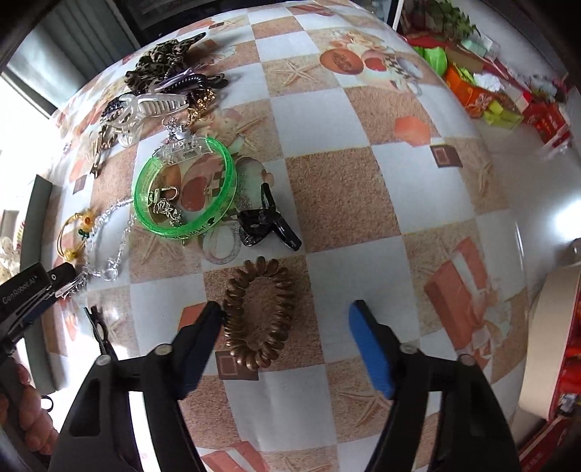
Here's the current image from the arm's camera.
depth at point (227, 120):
15 cm
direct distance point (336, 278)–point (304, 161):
8 cm
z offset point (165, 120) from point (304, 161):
2 cm
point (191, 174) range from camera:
15 cm
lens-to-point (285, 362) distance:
12 cm
